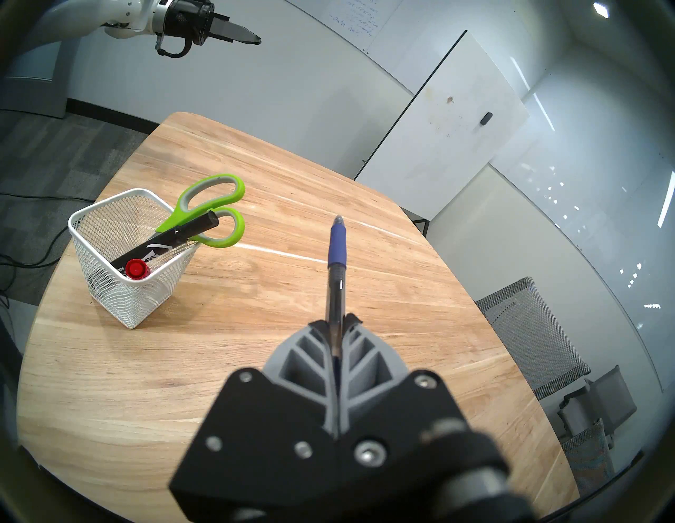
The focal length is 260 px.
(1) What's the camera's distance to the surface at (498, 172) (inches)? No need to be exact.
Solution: Its depth is about 102 in.
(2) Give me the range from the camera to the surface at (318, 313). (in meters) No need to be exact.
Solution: Estimated at 0.43 m.
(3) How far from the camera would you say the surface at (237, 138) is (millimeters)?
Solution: I'd say 710 mm.
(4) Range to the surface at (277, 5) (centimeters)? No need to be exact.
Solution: It's roughly 137 cm from the lens.
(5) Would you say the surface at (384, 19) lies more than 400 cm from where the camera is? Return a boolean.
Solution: false
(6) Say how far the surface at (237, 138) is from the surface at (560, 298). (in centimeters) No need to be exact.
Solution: About 264 cm.
